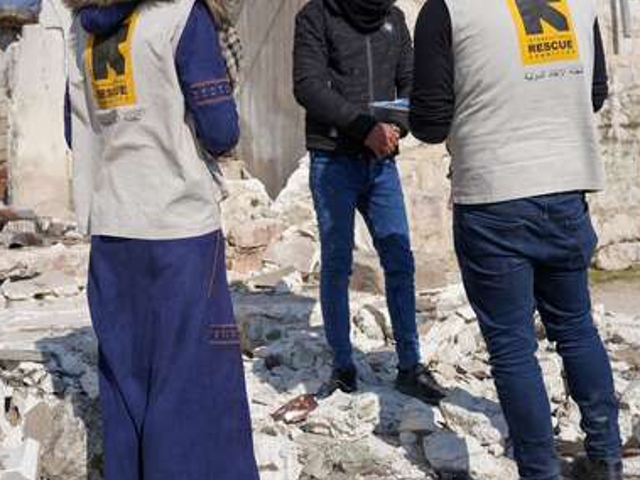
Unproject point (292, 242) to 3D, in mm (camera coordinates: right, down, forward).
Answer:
(-217, 19, 6166)

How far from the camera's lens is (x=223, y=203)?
21.0 feet

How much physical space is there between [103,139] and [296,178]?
4.16 metres

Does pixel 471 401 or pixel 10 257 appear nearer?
pixel 471 401

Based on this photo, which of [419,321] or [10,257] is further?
[10,257]

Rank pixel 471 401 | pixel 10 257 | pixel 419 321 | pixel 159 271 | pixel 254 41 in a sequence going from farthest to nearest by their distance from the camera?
1. pixel 254 41
2. pixel 10 257
3. pixel 419 321
4. pixel 471 401
5. pixel 159 271

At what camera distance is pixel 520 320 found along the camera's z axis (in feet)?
7.58

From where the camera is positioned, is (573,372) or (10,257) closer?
(573,372)

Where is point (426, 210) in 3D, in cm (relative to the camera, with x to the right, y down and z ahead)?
(90, -25, 642)

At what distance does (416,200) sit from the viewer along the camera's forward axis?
6369mm

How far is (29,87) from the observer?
9.20 m

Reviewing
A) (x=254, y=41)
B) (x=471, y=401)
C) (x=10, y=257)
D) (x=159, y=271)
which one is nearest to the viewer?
(x=159, y=271)

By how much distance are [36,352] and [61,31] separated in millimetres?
6705

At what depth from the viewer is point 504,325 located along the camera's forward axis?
2315 mm

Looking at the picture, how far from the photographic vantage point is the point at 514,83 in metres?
2.21

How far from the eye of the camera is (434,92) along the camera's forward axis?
228 centimetres

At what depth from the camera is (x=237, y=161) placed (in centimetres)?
712

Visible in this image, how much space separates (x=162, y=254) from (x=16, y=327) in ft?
8.20

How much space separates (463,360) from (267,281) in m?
2.19

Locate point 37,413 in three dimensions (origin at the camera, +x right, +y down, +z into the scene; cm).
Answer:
(-99, 61, 274)

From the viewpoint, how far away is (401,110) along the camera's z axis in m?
2.88

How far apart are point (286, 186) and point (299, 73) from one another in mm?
3385

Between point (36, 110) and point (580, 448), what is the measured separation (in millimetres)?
7964
